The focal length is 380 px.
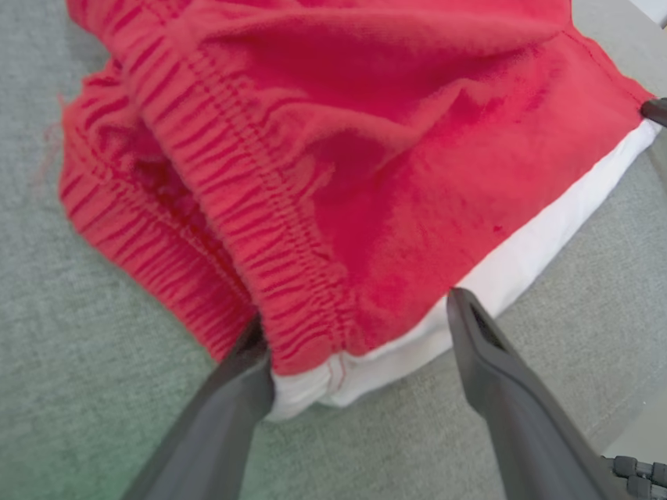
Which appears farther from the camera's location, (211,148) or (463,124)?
(463,124)

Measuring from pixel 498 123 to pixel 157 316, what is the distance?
142 mm

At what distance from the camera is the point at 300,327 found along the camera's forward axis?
88 millimetres

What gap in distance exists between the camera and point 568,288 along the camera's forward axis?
6.14 inches

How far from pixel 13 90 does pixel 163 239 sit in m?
0.06

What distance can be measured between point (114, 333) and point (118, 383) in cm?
1.1

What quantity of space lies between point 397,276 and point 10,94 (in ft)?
0.36

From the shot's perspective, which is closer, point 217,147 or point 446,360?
point 217,147

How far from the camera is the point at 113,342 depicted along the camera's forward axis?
0.09 m

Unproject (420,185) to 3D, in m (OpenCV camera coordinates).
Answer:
(0.028, -0.021, 0.125)

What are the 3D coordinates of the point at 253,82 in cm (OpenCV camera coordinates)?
(-1.9, -3.9, 9.0)

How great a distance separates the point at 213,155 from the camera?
0.09m

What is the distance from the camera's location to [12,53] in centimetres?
10.1

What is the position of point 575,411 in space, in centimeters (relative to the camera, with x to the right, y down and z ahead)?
(8.9, 6.0, 13.5)

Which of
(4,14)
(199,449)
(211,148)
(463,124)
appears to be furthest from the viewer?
(463,124)

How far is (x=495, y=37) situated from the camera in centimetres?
14.0

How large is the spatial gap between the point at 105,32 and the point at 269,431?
0.340 ft

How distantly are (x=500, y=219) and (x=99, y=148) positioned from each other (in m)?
0.12

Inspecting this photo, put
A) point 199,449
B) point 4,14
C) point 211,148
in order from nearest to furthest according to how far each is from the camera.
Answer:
point 199,449 < point 211,148 < point 4,14

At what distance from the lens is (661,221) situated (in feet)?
0.67

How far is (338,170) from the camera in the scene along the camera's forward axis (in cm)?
10.4

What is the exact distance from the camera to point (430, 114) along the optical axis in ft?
0.43

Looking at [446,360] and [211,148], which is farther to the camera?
[446,360]
